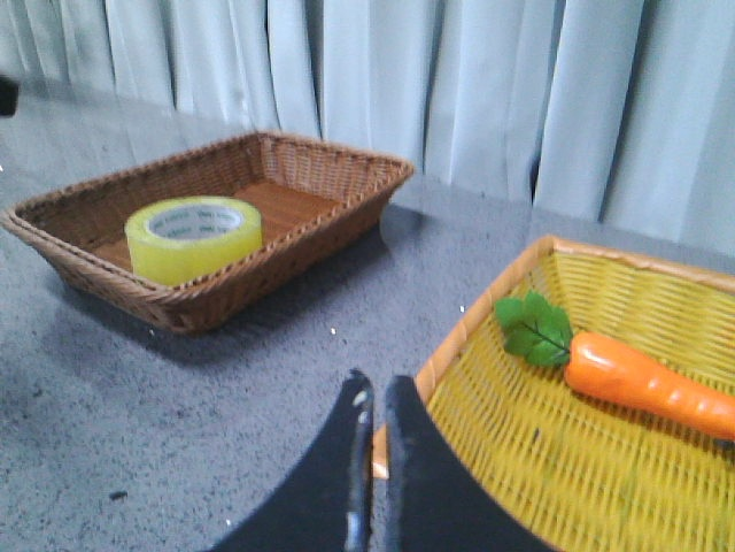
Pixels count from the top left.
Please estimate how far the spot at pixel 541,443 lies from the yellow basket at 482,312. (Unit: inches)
Estimated: 3.4 in.
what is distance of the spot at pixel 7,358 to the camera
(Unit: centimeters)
41.6 cm.
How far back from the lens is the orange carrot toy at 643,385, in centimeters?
34.6 cm from the camera.
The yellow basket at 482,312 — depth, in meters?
Close to 0.365 m.
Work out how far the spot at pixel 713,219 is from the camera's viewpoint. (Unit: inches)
The depth is 23.1 in.
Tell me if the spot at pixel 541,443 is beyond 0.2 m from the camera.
Yes.
